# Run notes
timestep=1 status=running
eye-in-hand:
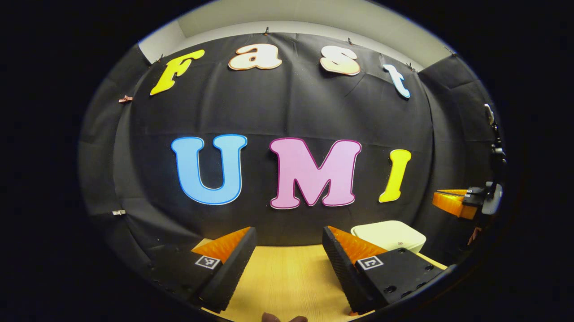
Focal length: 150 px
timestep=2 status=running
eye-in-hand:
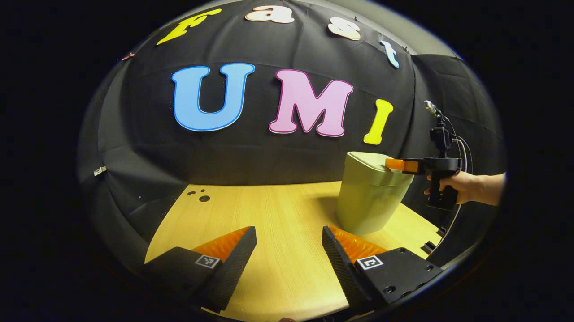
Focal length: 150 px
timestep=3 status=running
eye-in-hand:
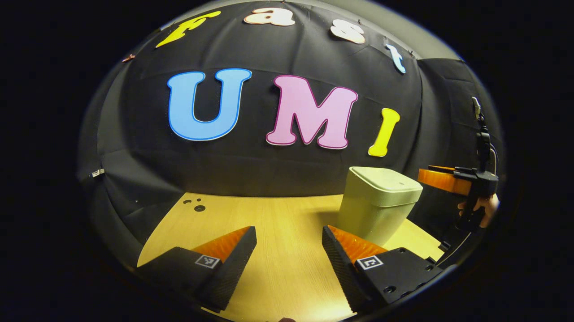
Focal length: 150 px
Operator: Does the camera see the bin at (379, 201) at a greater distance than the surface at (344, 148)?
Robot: no
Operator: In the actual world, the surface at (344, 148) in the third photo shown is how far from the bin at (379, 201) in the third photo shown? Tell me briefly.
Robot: Somewhere around 0.375 metres.
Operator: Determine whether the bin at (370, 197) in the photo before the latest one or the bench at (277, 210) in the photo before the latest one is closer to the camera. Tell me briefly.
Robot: The bin is closer to the camera.
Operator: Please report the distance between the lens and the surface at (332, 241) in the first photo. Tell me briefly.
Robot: Somewhere near 0.107 metres.
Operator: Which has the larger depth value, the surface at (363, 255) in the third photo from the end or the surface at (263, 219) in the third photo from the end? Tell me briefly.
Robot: The surface at (263, 219) in the third photo from the end, it's more distant.
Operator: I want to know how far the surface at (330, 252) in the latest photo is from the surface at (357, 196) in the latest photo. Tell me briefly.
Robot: It's about 0.283 metres.
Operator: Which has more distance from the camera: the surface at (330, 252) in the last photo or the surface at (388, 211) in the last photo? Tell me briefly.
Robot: That would be the surface at (388, 211) in the last photo.
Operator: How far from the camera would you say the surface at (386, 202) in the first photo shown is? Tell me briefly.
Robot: The surface at (386, 202) in the first photo shown sits about 0.547 metres away.
